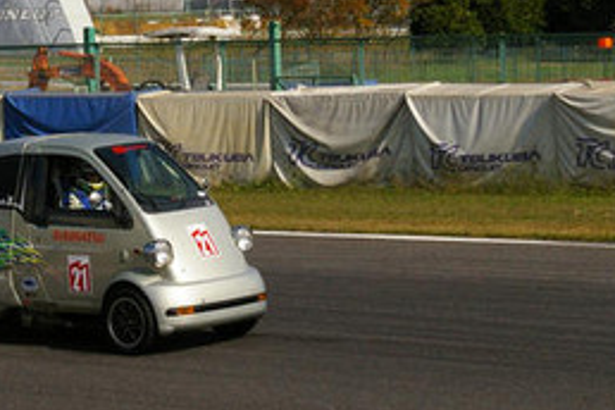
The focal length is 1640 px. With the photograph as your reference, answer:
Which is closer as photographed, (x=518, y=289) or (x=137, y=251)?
(x=137, y=251)

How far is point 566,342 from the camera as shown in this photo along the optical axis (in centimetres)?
1430

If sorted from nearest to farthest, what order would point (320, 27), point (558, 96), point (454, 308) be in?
1. point (454, 308)
2. point (558, 96)
3. point (320, 27)

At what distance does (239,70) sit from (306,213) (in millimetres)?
11700

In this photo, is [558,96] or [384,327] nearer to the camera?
[384,327]

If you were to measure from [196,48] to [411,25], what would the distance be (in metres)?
22.9

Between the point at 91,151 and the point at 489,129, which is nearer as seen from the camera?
the point at 91,151

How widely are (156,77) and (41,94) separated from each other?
6273mm

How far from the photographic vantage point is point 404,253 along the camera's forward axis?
66.2 feet

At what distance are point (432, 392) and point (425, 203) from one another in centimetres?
1302

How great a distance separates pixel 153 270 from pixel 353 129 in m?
13.8

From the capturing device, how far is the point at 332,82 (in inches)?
1341

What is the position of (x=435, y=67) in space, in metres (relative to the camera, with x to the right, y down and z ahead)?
(2.58, -2.80, 33.74)

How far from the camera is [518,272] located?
18437mm

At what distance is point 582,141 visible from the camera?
25.9m

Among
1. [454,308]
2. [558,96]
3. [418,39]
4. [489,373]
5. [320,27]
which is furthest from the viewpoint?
[320,27]

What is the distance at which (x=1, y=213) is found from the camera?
14585mm

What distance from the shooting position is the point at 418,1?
63.3 m

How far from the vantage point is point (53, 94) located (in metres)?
29.4

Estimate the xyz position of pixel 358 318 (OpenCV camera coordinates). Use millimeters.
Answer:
(476, 1064, 15631)

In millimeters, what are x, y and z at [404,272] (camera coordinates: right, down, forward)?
(1066, 754, 18538)

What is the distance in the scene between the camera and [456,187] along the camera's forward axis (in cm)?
2661

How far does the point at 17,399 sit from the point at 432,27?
41.3 meters
